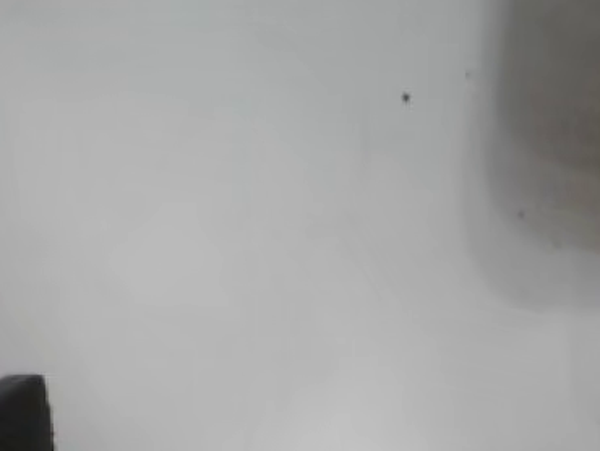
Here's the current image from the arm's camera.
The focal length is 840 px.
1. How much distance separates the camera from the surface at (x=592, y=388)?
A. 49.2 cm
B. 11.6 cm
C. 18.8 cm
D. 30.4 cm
D
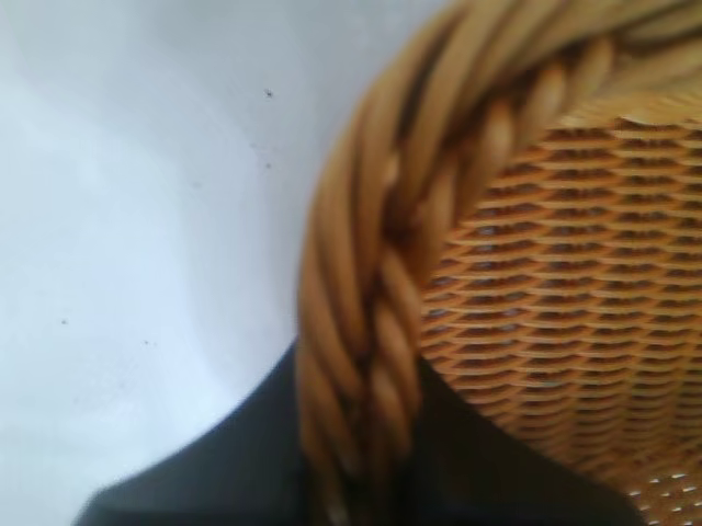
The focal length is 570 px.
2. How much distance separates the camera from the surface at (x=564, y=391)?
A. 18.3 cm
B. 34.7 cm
A
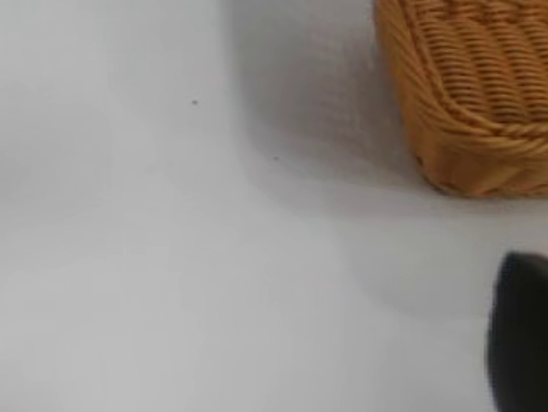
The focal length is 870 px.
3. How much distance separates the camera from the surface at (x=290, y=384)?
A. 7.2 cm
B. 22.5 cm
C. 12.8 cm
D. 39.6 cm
D
